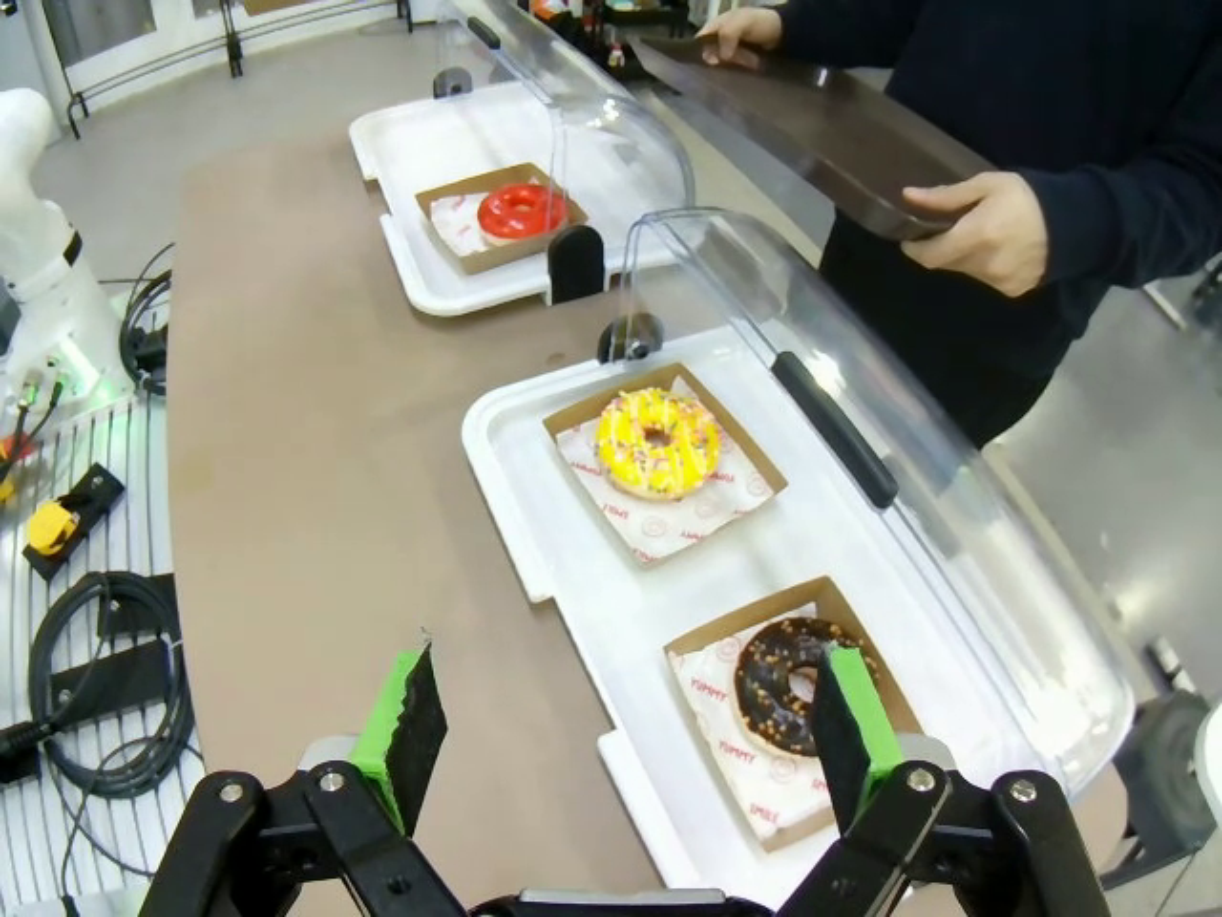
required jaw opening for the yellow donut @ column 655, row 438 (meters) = 0.09
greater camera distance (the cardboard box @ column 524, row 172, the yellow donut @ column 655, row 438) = cardboard box
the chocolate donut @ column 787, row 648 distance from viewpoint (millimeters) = 421
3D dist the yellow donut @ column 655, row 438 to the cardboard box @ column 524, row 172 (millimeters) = 394
